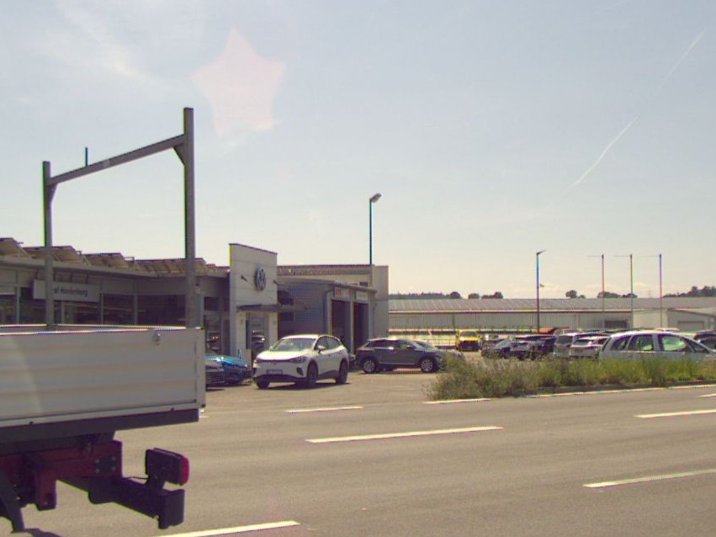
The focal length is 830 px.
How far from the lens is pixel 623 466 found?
830cm

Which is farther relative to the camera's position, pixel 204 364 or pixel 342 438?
pixel 342 438

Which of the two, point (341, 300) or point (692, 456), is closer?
point (692, 456)

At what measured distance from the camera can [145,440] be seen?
4723 mm

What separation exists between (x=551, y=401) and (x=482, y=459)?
6.40 metres

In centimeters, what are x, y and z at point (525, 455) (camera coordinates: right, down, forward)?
(177, 191, 893)

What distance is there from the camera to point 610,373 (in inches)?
733

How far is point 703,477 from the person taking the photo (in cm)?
772

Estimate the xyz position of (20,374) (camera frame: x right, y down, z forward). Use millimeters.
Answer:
(-1566, 475, 3716)

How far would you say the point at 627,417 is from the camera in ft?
40.6

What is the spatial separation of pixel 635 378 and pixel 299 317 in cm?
2599

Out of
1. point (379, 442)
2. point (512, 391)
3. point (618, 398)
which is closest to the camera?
point (379, 442)

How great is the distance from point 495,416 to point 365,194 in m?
41.6

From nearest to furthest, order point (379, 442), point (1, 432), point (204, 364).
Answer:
1. point (1, 432)
2. point (204, 364)
3. point (379, 442)

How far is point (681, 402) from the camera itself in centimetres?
1433

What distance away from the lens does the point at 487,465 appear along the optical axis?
26.8 ft

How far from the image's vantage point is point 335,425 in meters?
11.1

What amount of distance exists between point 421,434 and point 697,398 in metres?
7.05

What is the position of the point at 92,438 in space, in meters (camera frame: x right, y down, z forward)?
(-1.47, 0.90, 4.46)

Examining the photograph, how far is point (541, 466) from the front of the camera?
8.16m

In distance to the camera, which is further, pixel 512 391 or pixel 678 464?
pixel 512 391

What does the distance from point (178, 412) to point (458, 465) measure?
174 inches

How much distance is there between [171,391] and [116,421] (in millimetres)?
335
